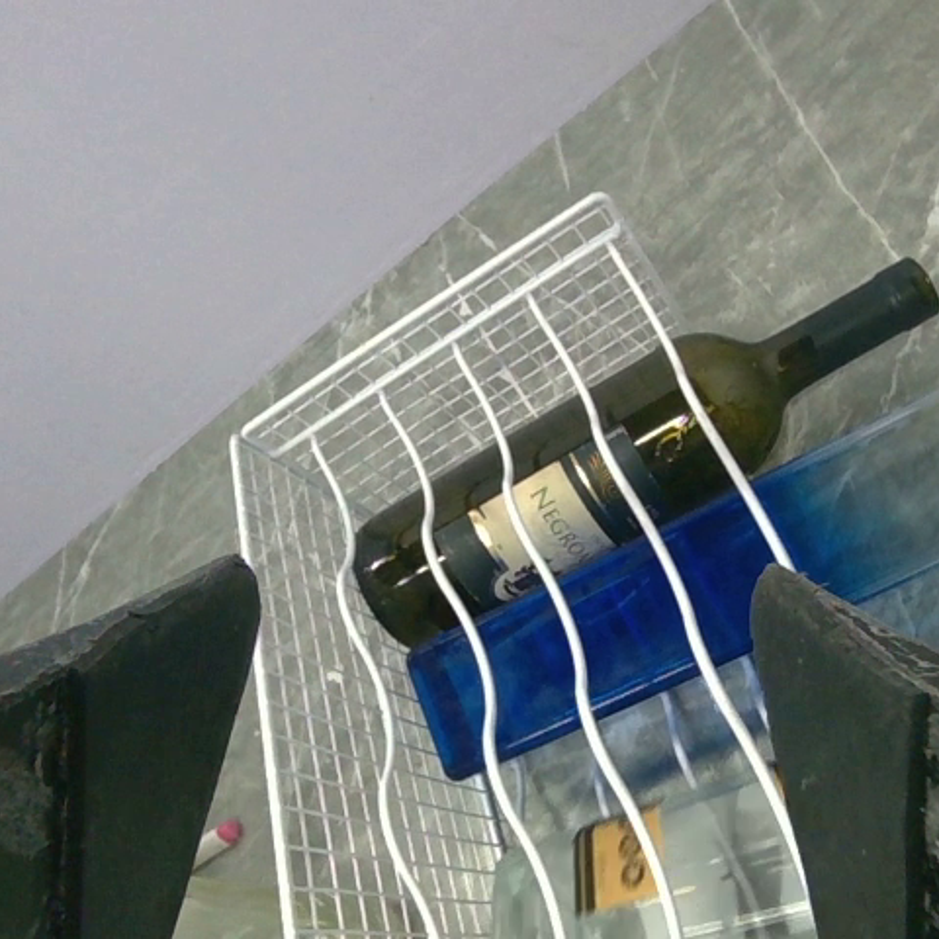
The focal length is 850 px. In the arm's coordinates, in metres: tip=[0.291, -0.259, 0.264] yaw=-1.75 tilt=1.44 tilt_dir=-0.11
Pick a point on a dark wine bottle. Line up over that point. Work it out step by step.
Dark wine bottle: at (750, 376)
Spot straight below the gripper: (805, 803)
Gap right in the image: about 0.014 m (as if seen from straight overhead; perspective puts the point's pixel left of the landing spot)
Gap up in the image: about 0.166 m
Image right, in the arm's axes = (cos(yaw), sin(yaw)) = (cos(-1.75), sin(-1.75)) = (-0.178, -0.984)
Image up, in the arm's axes = (-sin(yaw), cos(yaw)) = (0.984, -0.178)
Move = gap right * image right + gap up * image up = 0.014 * (-0.178, -0.984) + 0.166 * (0.984, -0.178) = (0.161, -0.043) m
New position = tip + move = (0.291, -0.259) + (0.161, -0.043) = (0.452, -0.302) m
Distance to move = sqrt(0.161^2 + (-0.043)^2) = 0.167 m
Already lined up (within 0.02 m)? 0.167 >= 0.02, so no
